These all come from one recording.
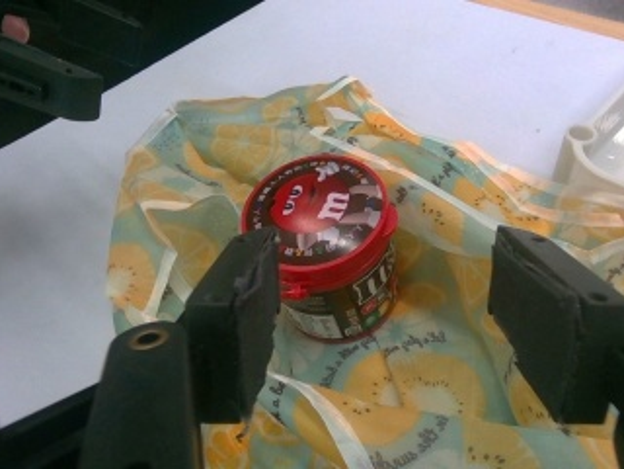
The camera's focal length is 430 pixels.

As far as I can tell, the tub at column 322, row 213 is 18 centimeters from the camera.
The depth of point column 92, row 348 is 25 centimeters.
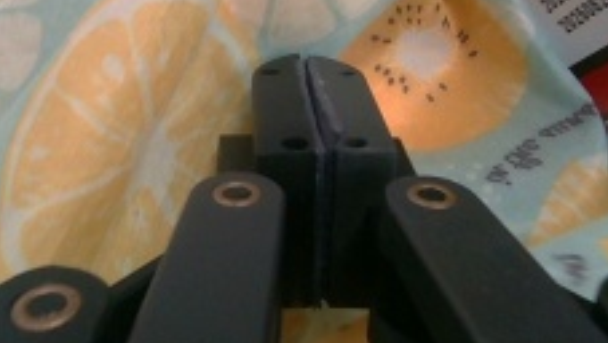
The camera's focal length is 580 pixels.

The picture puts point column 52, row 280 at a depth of 6 centimeters.
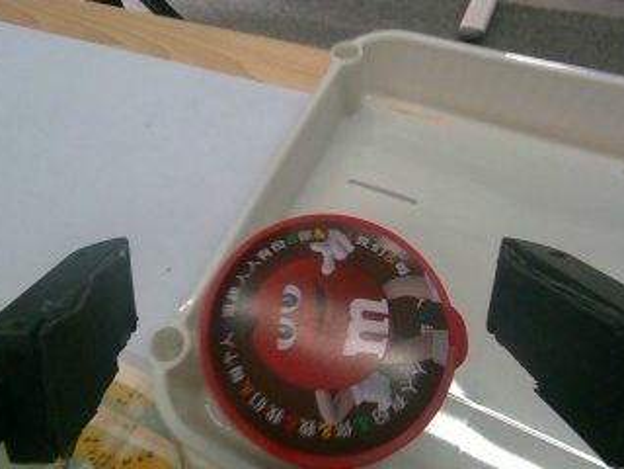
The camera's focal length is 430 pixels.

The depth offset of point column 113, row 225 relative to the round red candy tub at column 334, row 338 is 11 centimeters.
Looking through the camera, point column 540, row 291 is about 8 centimeters away.
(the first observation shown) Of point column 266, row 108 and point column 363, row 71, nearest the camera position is point column 266, row 108.
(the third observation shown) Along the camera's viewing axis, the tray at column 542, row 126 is 22 centimeters out.
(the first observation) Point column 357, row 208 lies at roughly 18 centimeters from the camera.
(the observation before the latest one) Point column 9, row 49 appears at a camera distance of 9 centimeters.
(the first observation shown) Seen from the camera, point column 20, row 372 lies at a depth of 25 centimeters.
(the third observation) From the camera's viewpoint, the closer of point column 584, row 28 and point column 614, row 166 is point column 614, row 166.
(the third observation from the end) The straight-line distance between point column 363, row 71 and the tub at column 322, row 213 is 23 centimeters.
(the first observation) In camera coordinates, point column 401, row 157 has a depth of 23 centimeters.
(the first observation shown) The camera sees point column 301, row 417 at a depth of 15 centimeters.
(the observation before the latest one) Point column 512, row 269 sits 6 centimeters from the camera.
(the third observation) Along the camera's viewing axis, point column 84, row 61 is 28 centimeters out.
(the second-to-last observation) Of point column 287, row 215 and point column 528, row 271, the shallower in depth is point column 528, row 271.
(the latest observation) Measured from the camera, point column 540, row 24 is 122 centimeters away.
